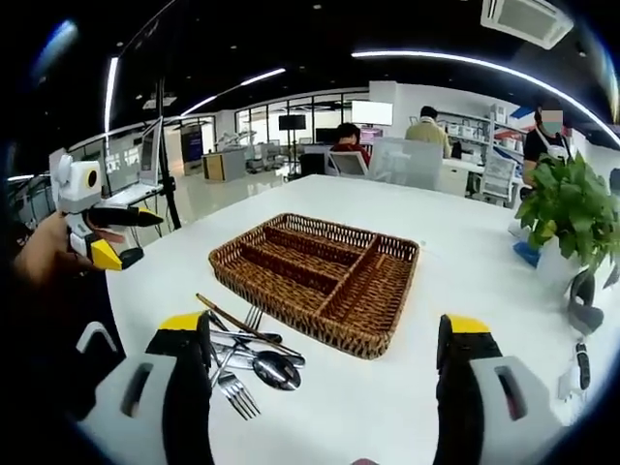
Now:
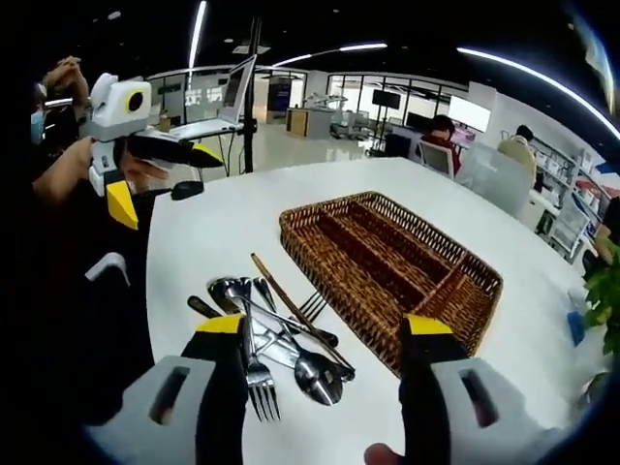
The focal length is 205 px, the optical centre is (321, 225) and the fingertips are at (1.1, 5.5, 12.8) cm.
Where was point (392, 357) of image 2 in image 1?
[328, 336]
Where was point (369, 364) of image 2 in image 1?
[312, 348]
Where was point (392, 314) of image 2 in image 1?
[321, 304]
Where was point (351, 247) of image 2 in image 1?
[273, 264]
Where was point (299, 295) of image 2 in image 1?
[241, 312]
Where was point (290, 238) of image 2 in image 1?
[221, 272]
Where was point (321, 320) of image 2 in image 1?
[263, 326]
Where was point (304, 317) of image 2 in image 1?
[249, 328]
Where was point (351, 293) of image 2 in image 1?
[281, 299]
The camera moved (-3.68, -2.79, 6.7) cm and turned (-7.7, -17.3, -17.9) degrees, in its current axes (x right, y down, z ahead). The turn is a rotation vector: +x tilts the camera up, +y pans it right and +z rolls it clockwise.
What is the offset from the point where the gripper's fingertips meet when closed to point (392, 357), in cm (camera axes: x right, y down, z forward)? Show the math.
In image 1: (328, 336)
Lens distortion: too large to triangulate
Depth by eye ≈ 18.1 cm
Right of the camera ≈ 7.9 cm
Down from the camera ≈ 14.6 cm
Offset = (right, down, depth) − fingertips = (7.9, 14.6, 18.1) − (1.1, 5.5, 12.8) = (6.8, 9.1, 5.3) cm
Between the fingers? no
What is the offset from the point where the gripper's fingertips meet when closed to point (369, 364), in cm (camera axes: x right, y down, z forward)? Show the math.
In image 1: (312, 348)
Lens distortion: too large to triangulate
Depth by eye ≈ 19.5 cm
Right of the camera ≈ 5.7 cm
Down from the camera ≈ 16.4 cm
Offset = (right, down, depth) − fingertips = (5.7, 16.4, 19.5) − (1.1, 5.5, 12.8) = (4.6, 10.9, 6.7) cm
Between the fingers? no
